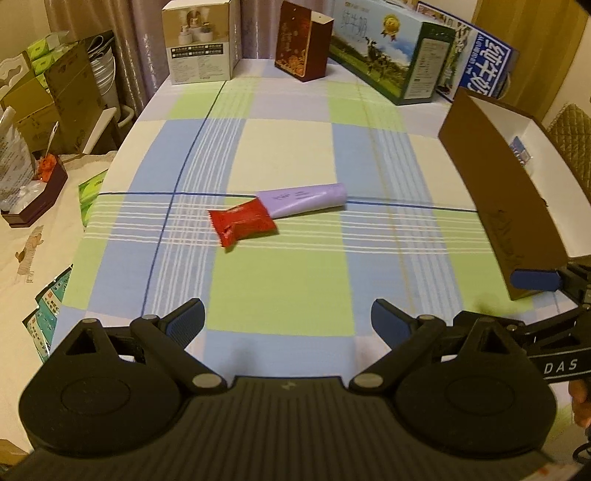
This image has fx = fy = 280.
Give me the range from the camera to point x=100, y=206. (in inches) 12.7 inches.
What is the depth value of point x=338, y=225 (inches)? 13.1 inches.
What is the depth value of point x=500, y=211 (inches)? 12.2 inches.
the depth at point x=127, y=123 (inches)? 47.8 inches.
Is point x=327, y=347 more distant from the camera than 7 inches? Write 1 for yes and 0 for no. 1
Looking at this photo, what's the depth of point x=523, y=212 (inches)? 10.3 inches.
